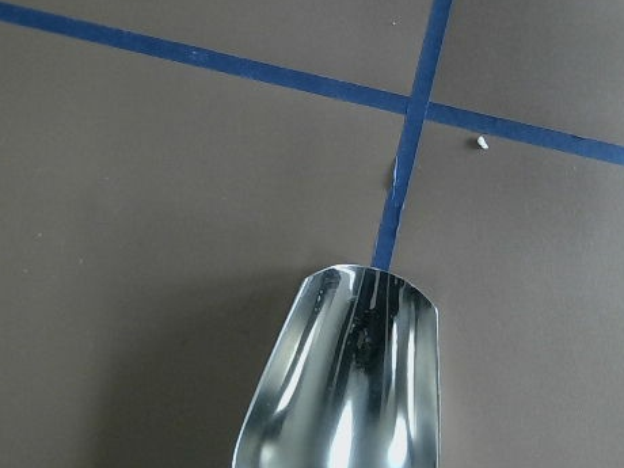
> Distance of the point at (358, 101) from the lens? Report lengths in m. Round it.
approx. 0.34 meters
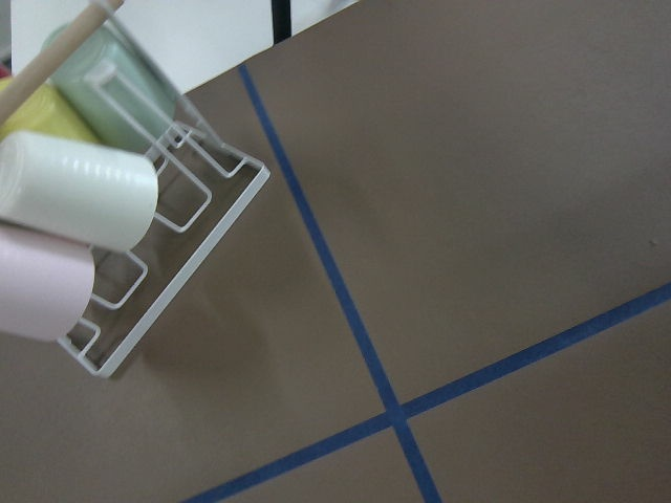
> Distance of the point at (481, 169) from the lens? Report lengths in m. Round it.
approx. 0.38 meters
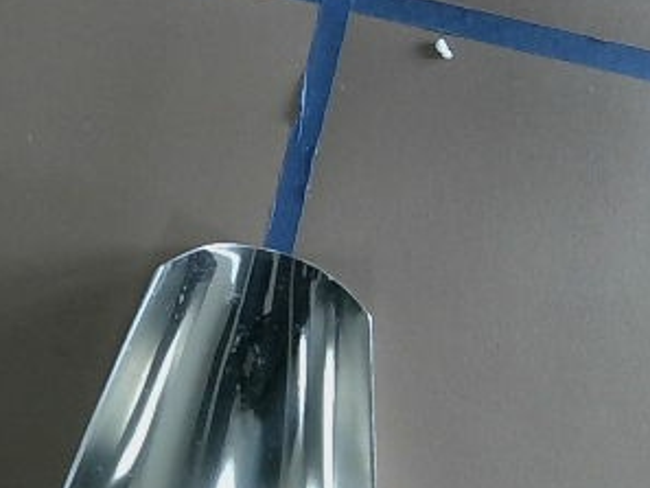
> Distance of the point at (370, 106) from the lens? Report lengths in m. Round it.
approx. 0.34 meters
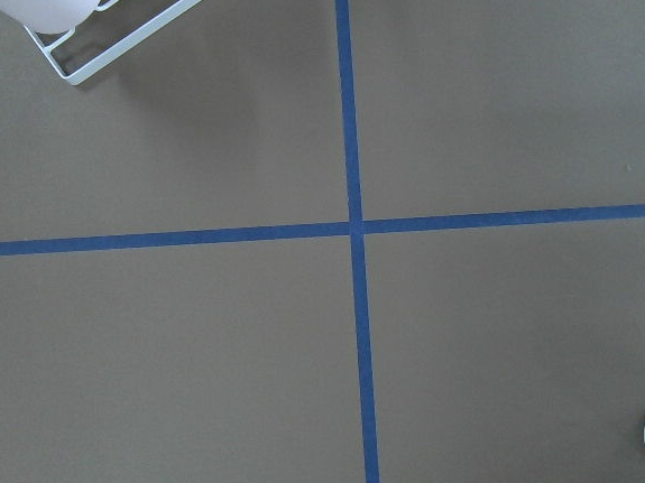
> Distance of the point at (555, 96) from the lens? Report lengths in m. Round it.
approx. 0.39 meters
